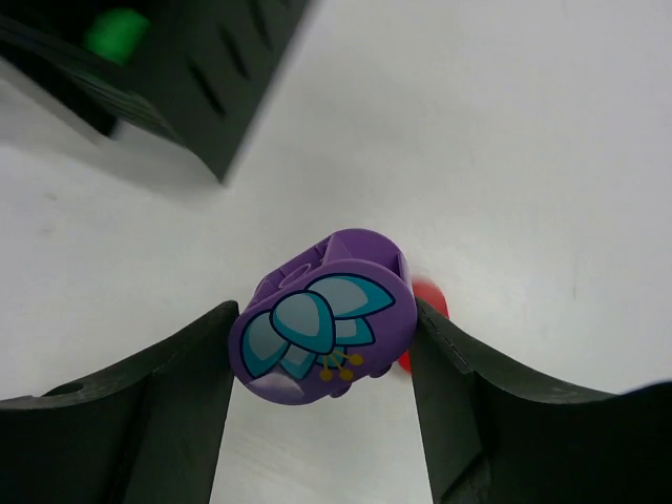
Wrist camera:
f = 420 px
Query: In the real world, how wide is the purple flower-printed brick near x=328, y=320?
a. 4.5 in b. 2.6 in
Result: b. 2.6 in
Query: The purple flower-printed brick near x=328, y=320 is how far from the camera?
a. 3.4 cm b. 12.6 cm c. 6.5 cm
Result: b. 12.6 cm
